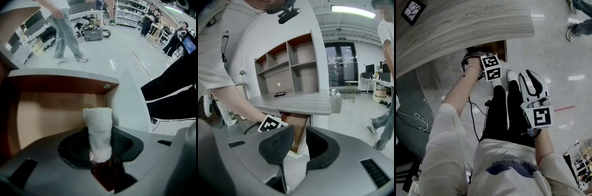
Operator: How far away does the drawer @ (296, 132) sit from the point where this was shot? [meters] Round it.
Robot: 0.32
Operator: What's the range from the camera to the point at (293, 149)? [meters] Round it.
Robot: 0.25
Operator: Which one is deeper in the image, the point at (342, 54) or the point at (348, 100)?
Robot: point at (342, 54)
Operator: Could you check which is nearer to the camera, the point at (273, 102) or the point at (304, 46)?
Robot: point at (273, 102)
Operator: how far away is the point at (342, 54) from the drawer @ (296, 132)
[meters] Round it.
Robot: 3.99
